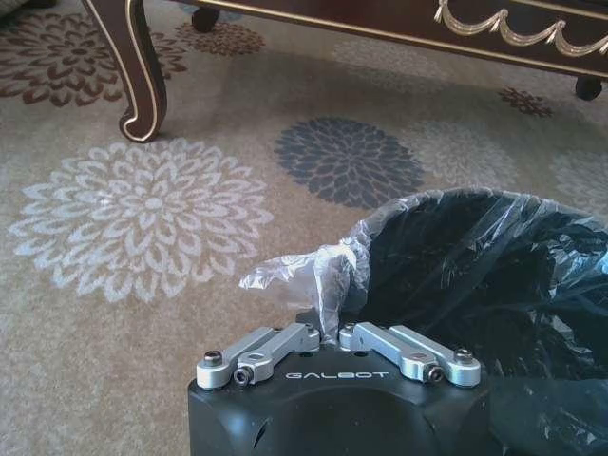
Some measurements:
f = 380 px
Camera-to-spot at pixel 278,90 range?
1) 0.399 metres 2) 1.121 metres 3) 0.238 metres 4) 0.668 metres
2) 1.121 metres

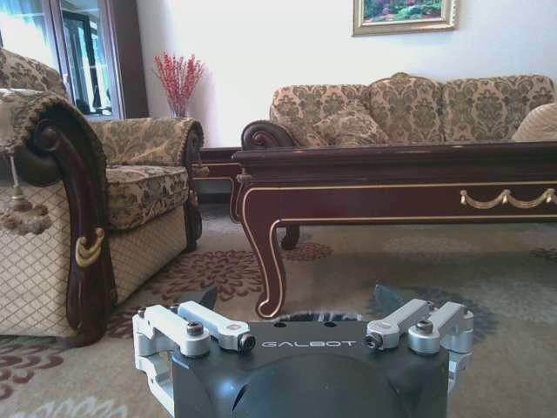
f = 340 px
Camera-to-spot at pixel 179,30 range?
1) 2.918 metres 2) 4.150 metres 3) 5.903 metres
1) 2.918 metres

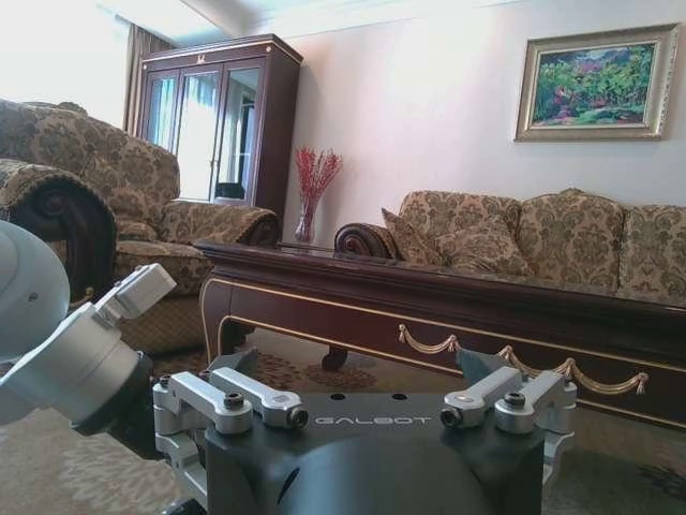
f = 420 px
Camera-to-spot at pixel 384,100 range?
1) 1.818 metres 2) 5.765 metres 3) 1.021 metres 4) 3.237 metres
4) 3.237 metres

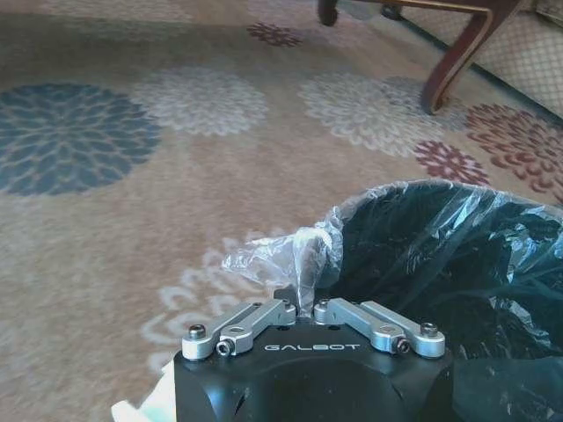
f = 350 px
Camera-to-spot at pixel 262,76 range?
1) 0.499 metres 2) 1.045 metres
2) 1.045 metres

